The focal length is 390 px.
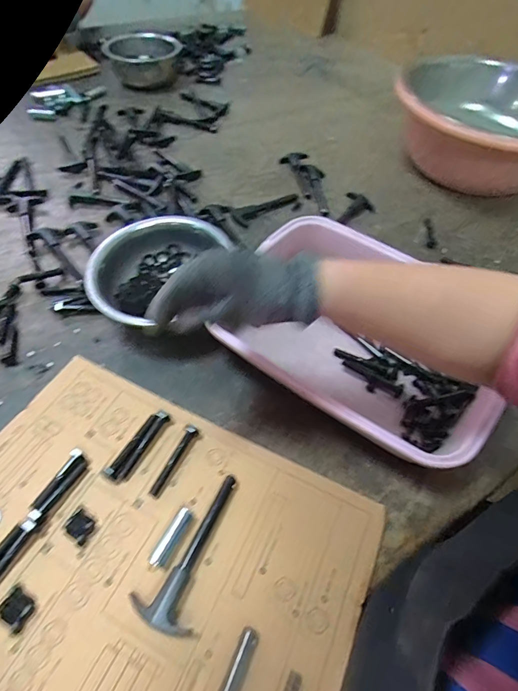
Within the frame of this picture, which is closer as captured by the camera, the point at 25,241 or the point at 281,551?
the point at 281,551

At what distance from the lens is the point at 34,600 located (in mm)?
314

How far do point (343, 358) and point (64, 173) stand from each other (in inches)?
24.00

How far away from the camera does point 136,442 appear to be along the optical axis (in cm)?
39.5

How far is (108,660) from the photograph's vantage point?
29.6 cm

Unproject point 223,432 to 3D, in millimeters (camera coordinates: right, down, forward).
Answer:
(-37, 92, 408)

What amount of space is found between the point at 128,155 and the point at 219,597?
2.523 feet

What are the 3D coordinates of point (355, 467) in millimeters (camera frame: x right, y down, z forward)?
(99, 126, 399)

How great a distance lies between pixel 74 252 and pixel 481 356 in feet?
1.792

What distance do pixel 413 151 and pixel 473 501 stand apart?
2.043 feet

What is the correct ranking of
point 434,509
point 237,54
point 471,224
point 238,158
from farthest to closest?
point 237,54 > point 238,158 > point 471,224 > point 434,509

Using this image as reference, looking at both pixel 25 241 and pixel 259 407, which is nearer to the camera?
pixel 259 407

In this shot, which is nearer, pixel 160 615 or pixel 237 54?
pixel 160 615

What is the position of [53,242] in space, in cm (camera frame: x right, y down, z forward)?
(-30.7, -15.3, 57.7)

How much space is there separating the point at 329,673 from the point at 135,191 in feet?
2.272

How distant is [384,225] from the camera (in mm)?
650

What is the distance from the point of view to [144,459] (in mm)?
390

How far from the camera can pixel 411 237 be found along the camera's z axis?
0.621m

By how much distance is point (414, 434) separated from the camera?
413 millimetres

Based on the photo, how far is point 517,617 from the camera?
0.186 m

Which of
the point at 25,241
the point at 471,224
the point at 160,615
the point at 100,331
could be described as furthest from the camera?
the point at 471,224

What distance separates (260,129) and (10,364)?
69.6 centimetres

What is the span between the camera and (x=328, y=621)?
1.034 feet
